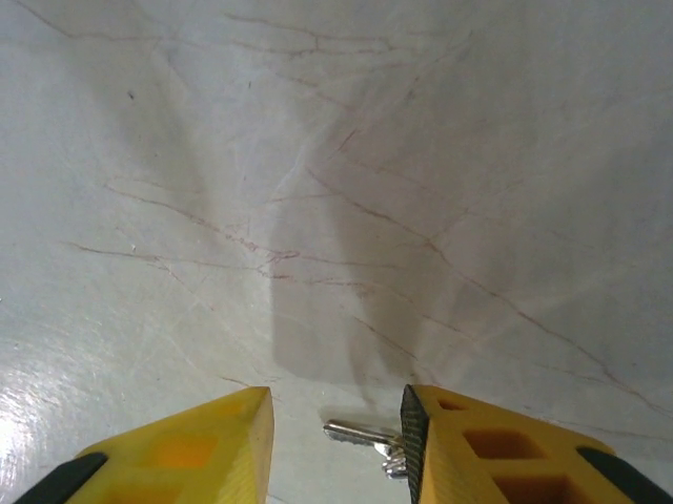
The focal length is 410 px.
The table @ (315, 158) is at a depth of 0.081 m.
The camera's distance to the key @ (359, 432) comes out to 0.104 m.
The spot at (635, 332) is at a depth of 0.077 m.
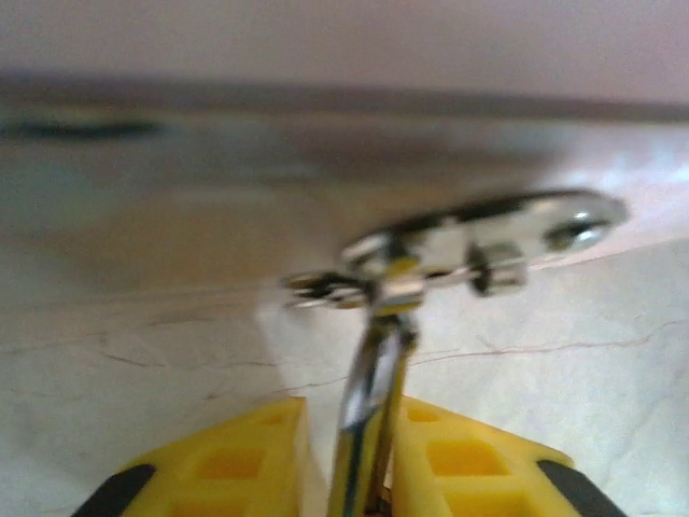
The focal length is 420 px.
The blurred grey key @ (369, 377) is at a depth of 0.065 m.
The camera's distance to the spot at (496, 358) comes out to 0.117 m.
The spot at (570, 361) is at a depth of 0.125 m.
